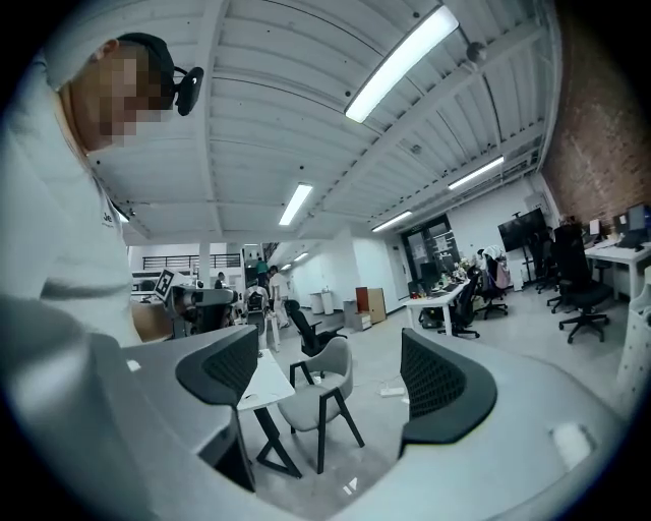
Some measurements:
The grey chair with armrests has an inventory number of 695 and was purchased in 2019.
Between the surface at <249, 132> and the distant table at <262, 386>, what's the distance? 221 centimeters
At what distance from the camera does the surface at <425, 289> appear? 191 centimeters
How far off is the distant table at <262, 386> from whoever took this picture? 56 centimeters
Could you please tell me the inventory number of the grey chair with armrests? Inventory number 695
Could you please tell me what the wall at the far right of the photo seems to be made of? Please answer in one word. Brick
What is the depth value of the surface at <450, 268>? 259 centimeters
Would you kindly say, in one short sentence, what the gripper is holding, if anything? The gripper does not appear to be holding anything.
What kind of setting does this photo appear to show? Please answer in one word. Office
